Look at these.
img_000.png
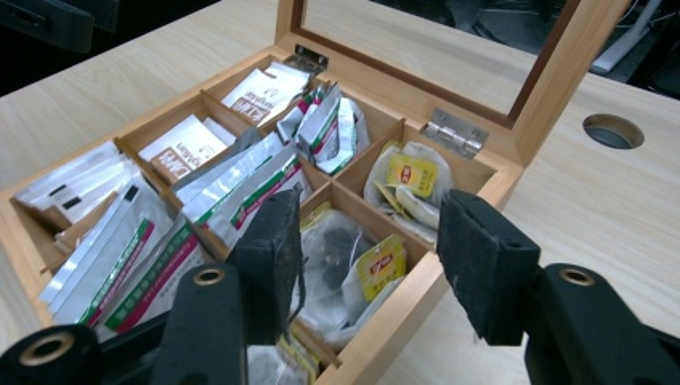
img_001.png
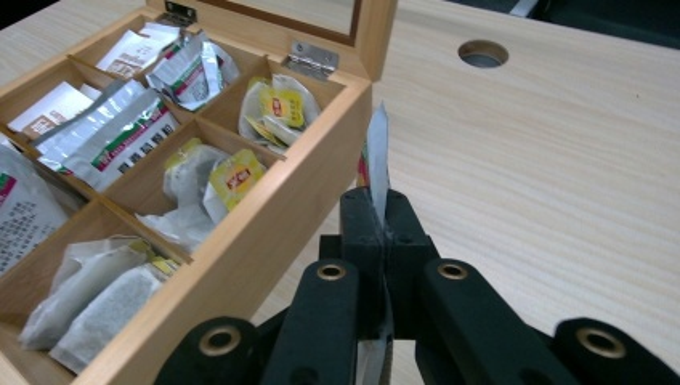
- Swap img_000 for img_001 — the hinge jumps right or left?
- left
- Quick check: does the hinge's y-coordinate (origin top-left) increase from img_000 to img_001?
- no
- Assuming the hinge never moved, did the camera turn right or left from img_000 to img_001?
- right
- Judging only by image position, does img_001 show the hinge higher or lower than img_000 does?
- higher
